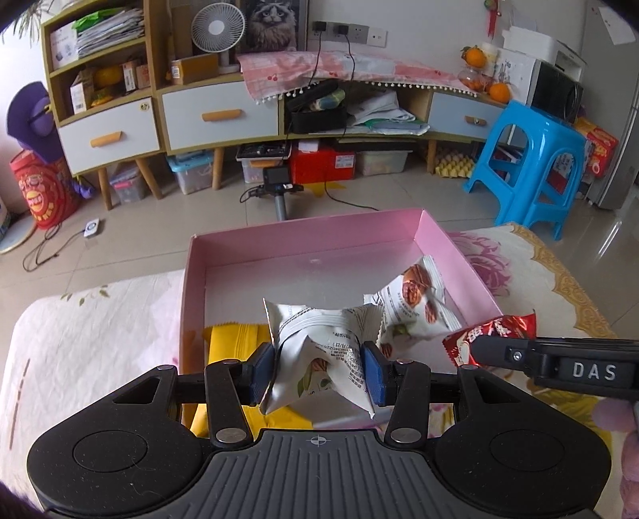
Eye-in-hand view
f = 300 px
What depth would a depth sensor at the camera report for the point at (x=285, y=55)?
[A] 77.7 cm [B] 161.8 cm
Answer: A
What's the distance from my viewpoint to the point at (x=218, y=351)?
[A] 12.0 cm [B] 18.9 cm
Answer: B
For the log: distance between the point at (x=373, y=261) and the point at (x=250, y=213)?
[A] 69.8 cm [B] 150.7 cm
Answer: A
